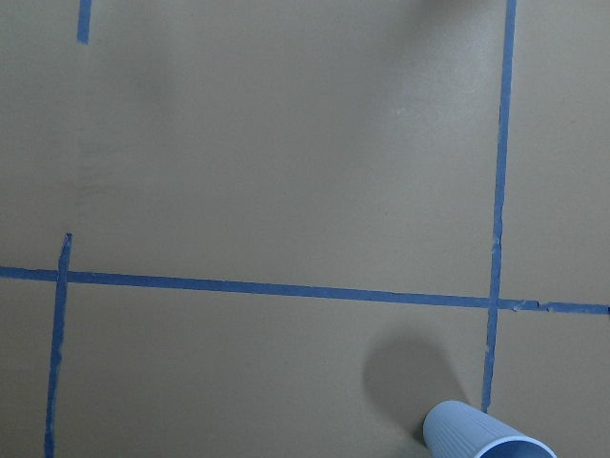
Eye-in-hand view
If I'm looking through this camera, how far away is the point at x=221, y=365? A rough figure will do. 0.40 m.
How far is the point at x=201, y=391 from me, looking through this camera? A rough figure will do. 0.40 m.
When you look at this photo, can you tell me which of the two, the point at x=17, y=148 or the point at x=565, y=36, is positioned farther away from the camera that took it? The point at x=565, y=36.
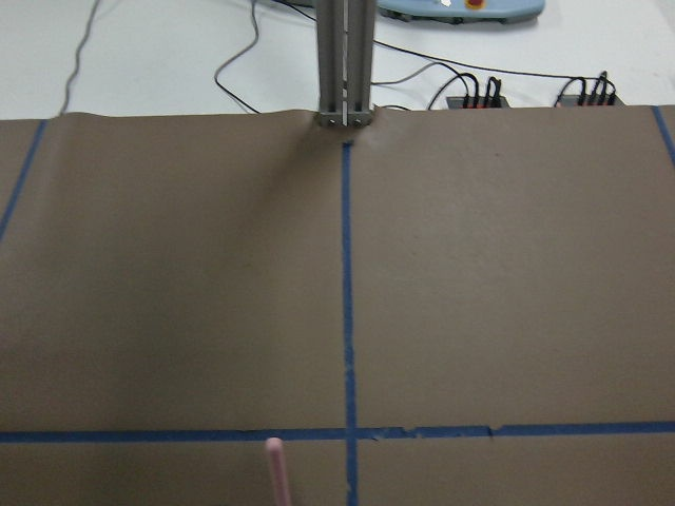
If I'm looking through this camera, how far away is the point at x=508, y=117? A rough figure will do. 0.63 m.
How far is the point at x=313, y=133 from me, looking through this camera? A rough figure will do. 0.62 m.
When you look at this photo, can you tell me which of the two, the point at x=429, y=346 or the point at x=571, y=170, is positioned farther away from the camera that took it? The point at x=571, y=170.
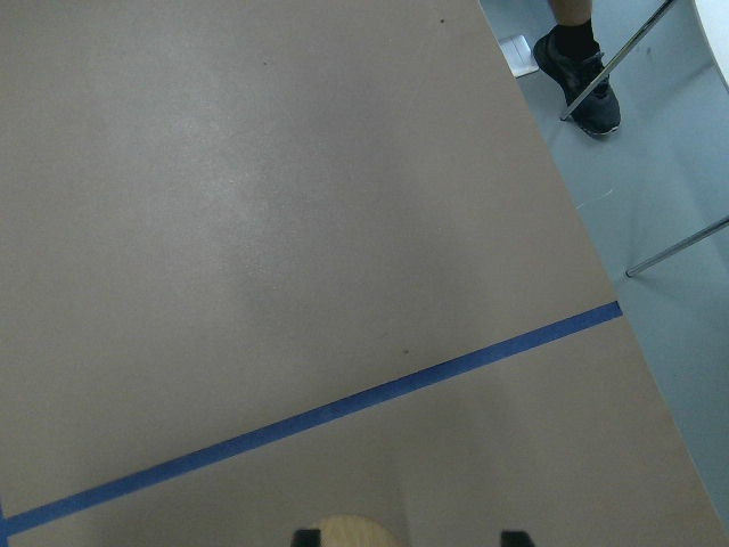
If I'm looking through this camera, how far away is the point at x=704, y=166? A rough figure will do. 1.28 m.
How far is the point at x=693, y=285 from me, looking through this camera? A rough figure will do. 1.20 m.
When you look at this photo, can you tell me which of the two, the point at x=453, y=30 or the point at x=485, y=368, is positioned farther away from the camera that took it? The point at x=453, y=30.
